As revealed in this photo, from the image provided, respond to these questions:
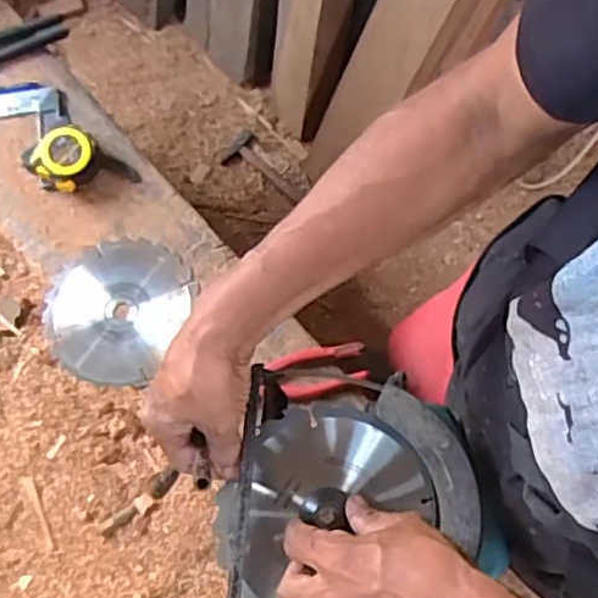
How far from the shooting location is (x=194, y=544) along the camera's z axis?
0.935 meters

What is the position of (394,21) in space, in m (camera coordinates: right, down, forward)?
(0.157, -0.434, 1.171)

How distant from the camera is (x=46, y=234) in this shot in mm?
833

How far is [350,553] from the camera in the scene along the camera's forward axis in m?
0.428

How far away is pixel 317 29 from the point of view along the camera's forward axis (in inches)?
50.85

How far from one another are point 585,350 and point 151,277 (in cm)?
54.8

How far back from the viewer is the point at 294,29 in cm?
133.8

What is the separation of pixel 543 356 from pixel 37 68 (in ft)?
2.426

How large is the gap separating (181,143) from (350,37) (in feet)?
1.426

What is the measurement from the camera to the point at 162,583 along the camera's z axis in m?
0.897

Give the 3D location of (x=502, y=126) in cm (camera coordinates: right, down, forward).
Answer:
(11.6, -9.6, 40.6)

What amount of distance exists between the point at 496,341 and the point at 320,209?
0.170m

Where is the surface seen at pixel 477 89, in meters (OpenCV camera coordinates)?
(0.100, -0.114, 0.401)

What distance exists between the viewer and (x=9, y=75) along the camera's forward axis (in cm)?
90.0

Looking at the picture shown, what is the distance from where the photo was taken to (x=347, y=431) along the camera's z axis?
0.539m

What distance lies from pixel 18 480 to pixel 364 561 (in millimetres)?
730

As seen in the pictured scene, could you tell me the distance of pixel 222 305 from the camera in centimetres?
46.8
